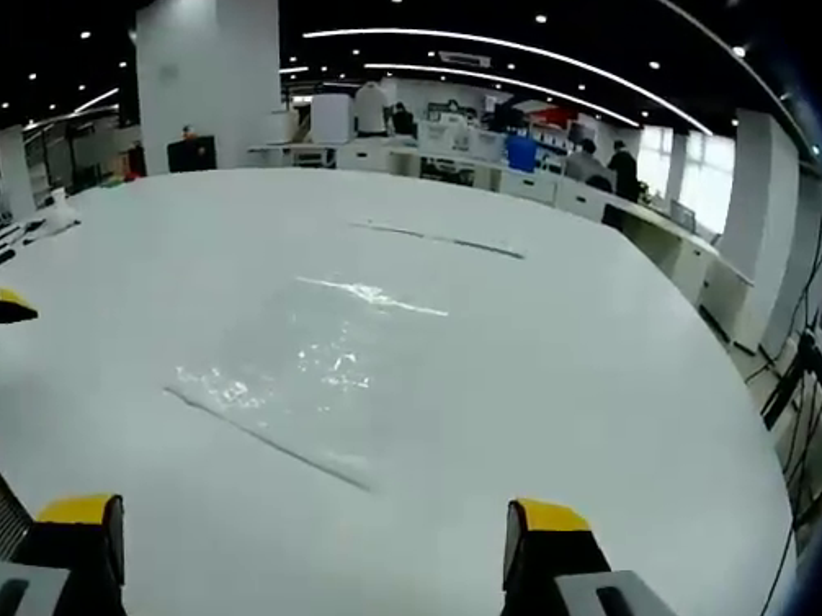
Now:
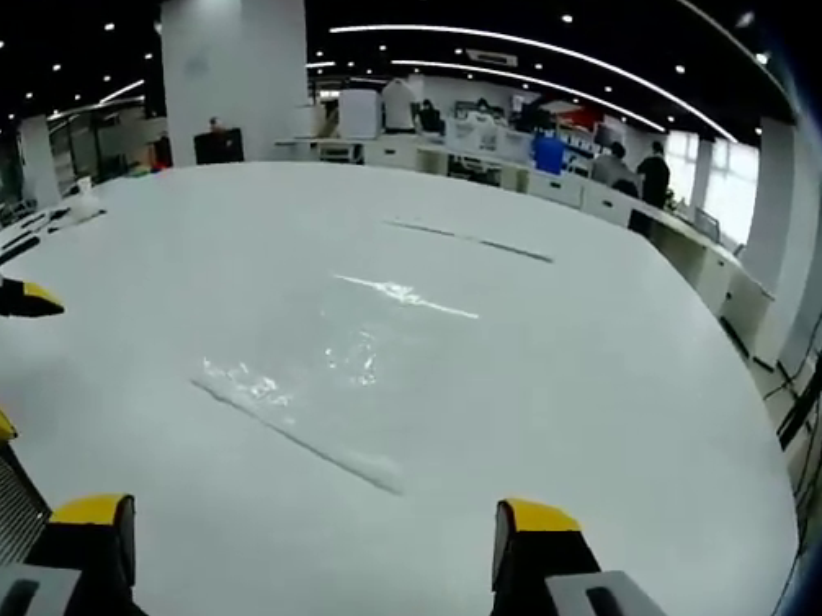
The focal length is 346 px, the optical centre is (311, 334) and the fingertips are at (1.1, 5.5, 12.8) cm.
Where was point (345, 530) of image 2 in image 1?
[324, 531]
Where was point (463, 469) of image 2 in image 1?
[443, 468]
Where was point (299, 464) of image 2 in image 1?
[276, 467]
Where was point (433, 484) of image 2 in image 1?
[413, 483]
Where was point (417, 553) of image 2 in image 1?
[400, 553]
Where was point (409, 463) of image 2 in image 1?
[385, 461]
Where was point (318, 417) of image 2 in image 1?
[292, 419]
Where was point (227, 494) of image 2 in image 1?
[204, 496]
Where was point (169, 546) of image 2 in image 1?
[149, 548]
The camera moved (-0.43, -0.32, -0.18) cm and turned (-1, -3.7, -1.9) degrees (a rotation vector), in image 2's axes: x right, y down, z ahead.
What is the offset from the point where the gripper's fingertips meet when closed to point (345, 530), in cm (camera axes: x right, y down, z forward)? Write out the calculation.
In image 1: (324, 531)
Lens distortion: too large to triangulate
Depth by eye ≈ 16.0 cm
Right of the camera ≈ 1.8 cm
Down from the camera ≈ 10.3 cm
From the fingertips = (right, down, depth) − fingertips = (1.8, 10.3, 16.0) − (1.1, 5.5, 12.8) = (0.7, 4.8, 3.2) cm
Is that point where the fingertips would close? no
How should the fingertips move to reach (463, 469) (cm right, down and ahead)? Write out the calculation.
In image 1: (443, 468)
Lens distortion: too large to triangulate
Depth by eye ≈ 18.4 cm
Right of the camera ≈ 9.2 cm
Down from the camera ≈ 8.2 cm
From the fingertips = (right, down, depth) − fingertips = (9.2, 8.2, 18.4) − (1.1, 5.5, 12.8) = (8.1, 2.7, 5.6) cm
Is that point where the fingertips would close? no
